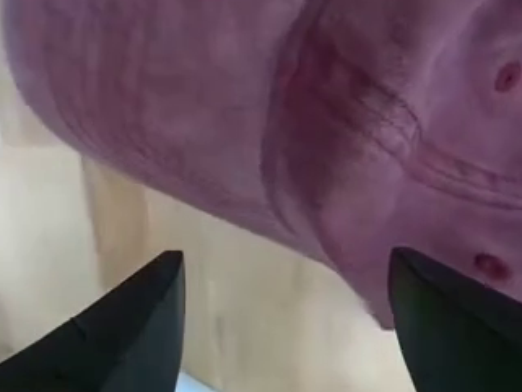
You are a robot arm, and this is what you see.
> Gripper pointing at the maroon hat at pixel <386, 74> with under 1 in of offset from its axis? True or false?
false
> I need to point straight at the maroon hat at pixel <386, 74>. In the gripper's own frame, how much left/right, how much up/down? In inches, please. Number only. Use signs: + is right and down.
1.0, -1.4
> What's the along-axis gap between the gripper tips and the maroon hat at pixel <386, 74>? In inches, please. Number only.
1.8
